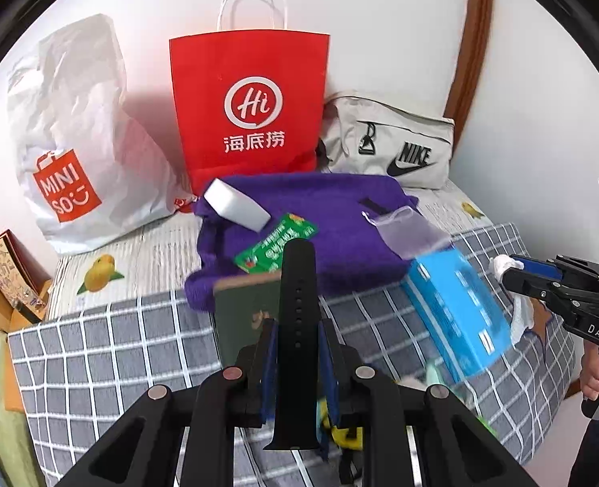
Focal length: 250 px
**What is the range offset of pixel <382, 296> behind pixel <223, 401> in cm? Leave out the unit.**
23.2

**What's the z-distance of pixel <153, 331> from the camera in cm? Leave out the unit.**
22.0

**In this picture, how far from the camera is pixel <231, 273> in cm? Leave out the unit.**
27.7

**Along the viewing direction, how far away is pixel <352, 447> in cm? Leave out the unit.**
15.5

**closest to cam between pixel <164, 101> and pixel <480, 117>?**
pixel <164, 101>

